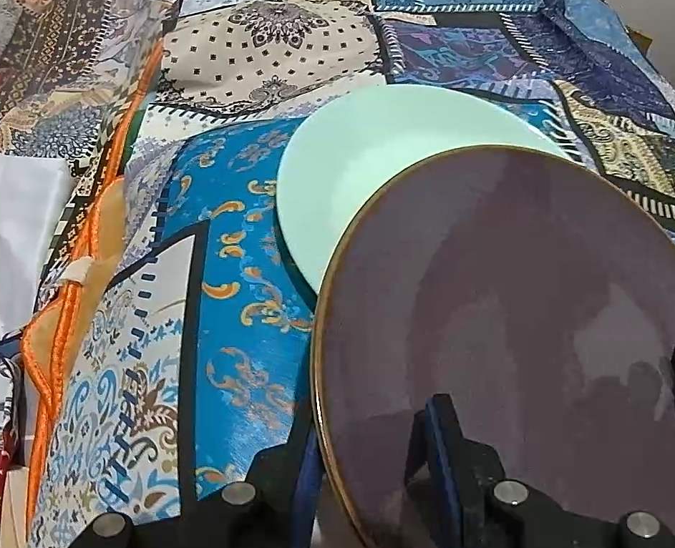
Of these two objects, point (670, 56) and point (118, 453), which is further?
point (670, 56)

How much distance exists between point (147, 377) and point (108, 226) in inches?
7.41

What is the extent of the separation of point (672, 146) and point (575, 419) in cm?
28.6

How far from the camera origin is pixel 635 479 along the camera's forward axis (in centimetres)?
12.1

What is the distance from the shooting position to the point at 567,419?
0.131 metres

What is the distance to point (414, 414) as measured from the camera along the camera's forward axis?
0.118m

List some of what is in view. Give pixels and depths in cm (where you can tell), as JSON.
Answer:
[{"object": "dark purple plate", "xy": [515, 353], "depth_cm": 13.8}, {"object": "mint green plate", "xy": [379, 172]}]

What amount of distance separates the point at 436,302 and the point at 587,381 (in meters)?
0.067

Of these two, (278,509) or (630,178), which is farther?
(630,178)

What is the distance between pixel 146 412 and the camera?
0.151 m

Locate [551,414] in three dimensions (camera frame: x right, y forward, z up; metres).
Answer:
(0.072, 0.131, -0.047)

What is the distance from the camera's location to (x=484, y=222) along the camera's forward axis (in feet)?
0.498

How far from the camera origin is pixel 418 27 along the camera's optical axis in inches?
18.64

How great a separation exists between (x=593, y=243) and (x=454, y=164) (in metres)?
0.071

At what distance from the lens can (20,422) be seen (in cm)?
22.6

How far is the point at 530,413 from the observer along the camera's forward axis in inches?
5.11

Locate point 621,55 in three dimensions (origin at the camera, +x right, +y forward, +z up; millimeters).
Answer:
(393, 474, 322)

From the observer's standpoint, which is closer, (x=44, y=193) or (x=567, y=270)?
(x=567, y=270)
